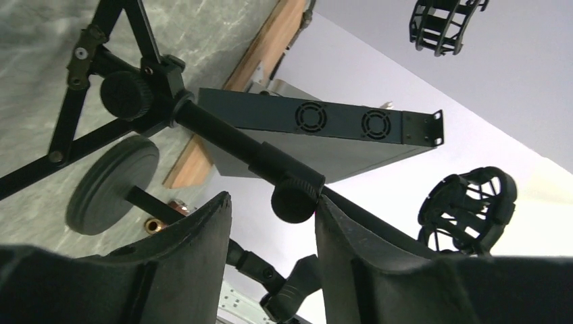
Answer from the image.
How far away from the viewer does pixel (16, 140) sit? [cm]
about 16.0 centimetres
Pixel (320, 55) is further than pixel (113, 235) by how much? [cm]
about 52.0 centimetres
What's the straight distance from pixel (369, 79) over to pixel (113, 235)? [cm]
about 80.1 centimetres
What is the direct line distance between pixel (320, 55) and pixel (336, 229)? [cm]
about 88.1 centimetres
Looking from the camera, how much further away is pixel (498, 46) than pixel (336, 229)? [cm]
about 60.7 centimetres
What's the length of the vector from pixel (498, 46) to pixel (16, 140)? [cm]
about 90.2 centimetres
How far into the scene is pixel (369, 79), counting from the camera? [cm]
about 90.5 centimetres
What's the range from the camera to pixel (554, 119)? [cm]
about 80.1 centimetres
